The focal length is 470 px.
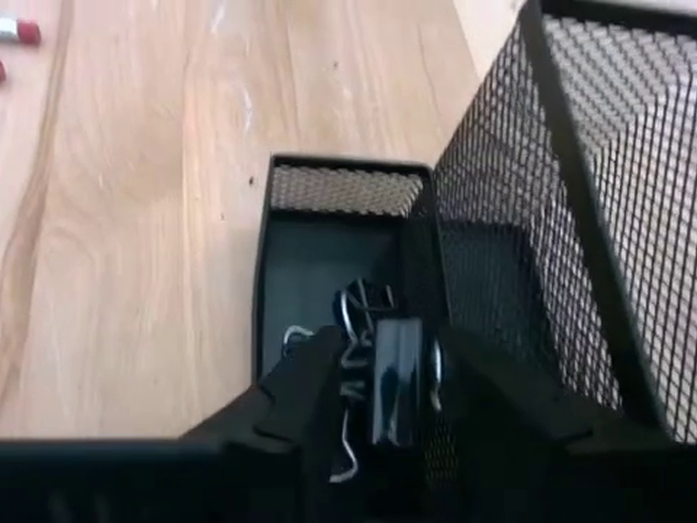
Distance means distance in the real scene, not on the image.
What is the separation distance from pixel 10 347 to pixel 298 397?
0.385 feet

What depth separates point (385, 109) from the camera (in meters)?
0.210

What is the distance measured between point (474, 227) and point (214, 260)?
3.51 inches

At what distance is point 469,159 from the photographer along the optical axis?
0.136 metres

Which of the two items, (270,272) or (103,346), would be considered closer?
(103,346)

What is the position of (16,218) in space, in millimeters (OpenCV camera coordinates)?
(-113, -15, 157)

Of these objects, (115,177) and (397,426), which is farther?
(115,177)

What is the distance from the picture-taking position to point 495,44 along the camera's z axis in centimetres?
24.4

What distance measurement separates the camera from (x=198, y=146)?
0.601 ft

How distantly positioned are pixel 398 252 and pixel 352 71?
0.303 feet

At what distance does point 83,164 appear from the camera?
0.170 meters

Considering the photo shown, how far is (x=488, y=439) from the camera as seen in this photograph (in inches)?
3.04

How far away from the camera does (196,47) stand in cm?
20.4

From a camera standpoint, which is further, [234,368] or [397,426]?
[234,368]

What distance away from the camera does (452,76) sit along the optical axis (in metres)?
0.228

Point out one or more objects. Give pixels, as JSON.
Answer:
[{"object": "black clip", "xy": [398, 381]}]

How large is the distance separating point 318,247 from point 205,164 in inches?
2.16

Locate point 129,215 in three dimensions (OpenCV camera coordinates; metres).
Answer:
(-0.077, -0.016, 0.165)
